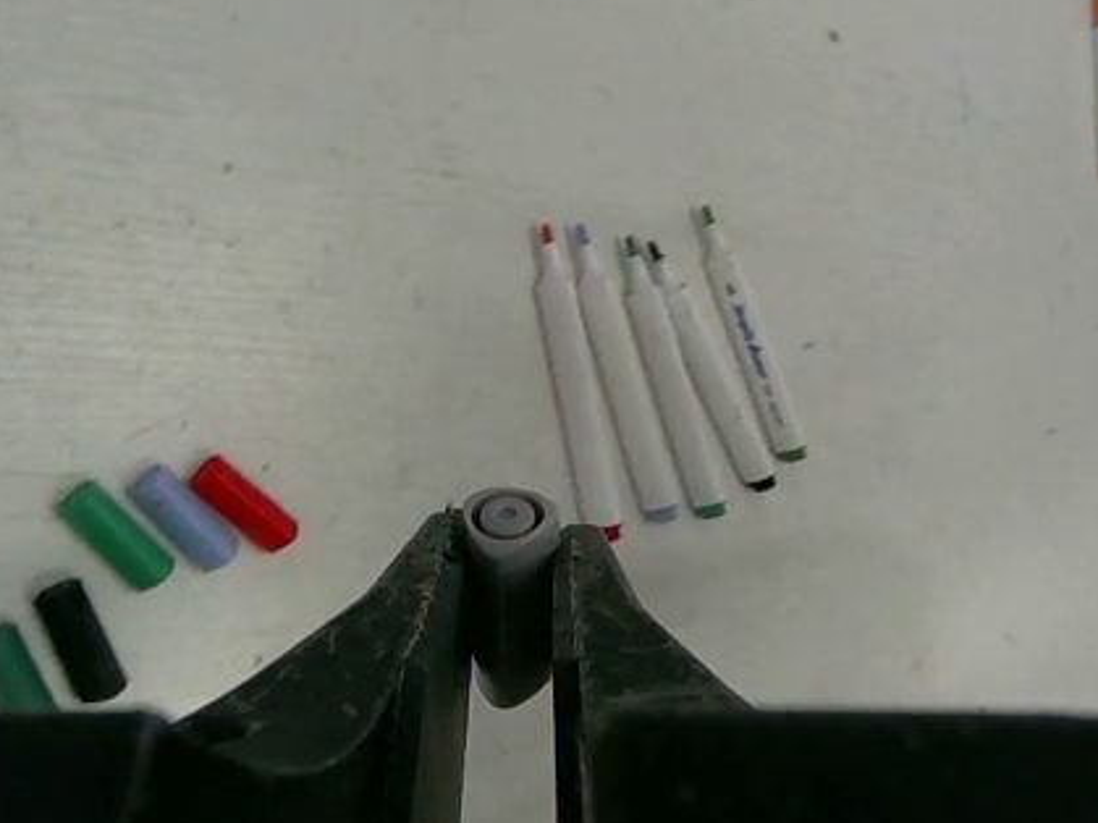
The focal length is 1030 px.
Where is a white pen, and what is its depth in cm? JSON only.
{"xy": [742, 321], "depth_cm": 40.8}
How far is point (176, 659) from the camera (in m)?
0.276
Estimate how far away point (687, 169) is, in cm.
39.9
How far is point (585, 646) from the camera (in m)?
0.096
